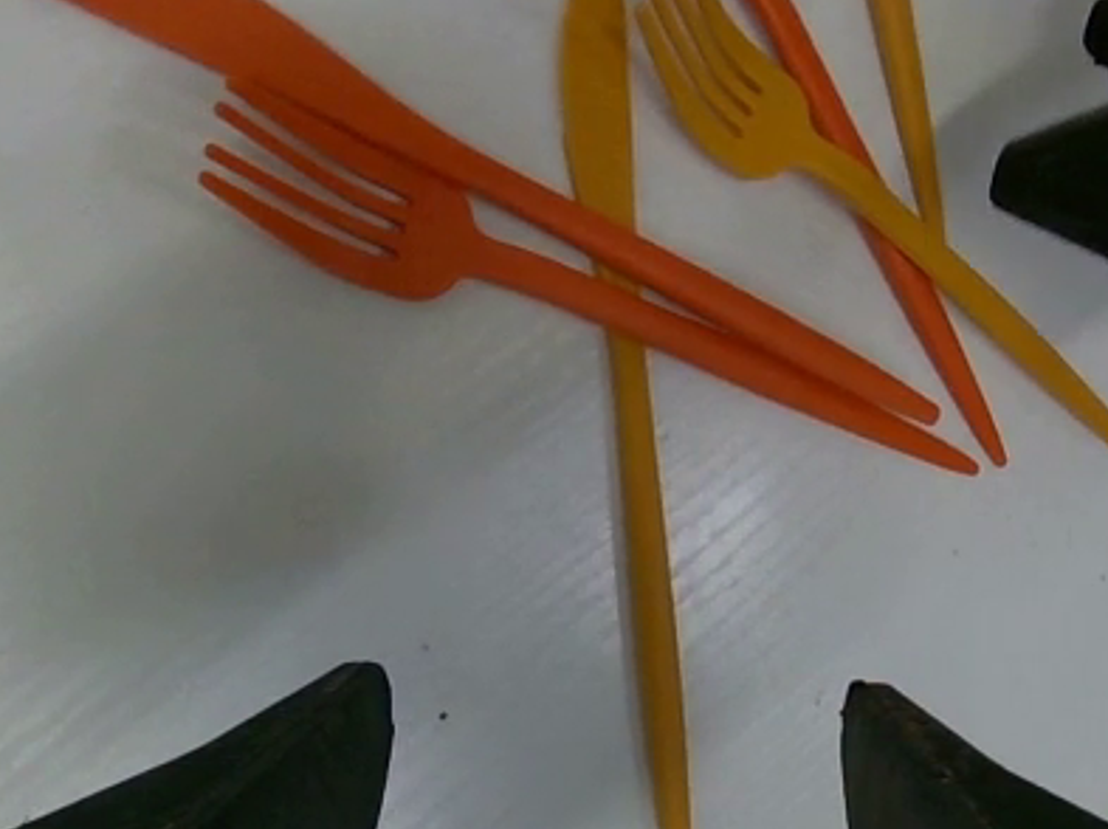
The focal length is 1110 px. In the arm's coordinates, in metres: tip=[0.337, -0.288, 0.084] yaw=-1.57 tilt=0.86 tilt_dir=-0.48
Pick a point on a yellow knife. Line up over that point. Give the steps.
Yellow knife: pixel (593, 32)
Spot straight below the gripper: (455, 612)
Gap right in the image ≈ 0.026 m
Gap up in the image ≈ 0.106 m
Image right, in the arm's axes = (cos(yaw), sin(yaw)) = (cos(-1.57), sin(-1.57)) = (0.001, -1.000)
Image up, in the arm's axes = (-sin(yaw), cos(yaw)) = (1.000, 0.001)
Move = gap right × image right + gap up × image up = 0.026 × (0.001, -1.000) + 0.106 × (1.000, 0.001) = (0.106, -0.026) m
Target = tip + move = (0.337, -0.288) + (0.106, -0.026) = (0.443, -0.314) m
Distance to move = √(0.106² + (-0.026)²) = 0.109 m
Lined up to begin with (within 0.02 m)? 0.109 ≥ 0.02, so no
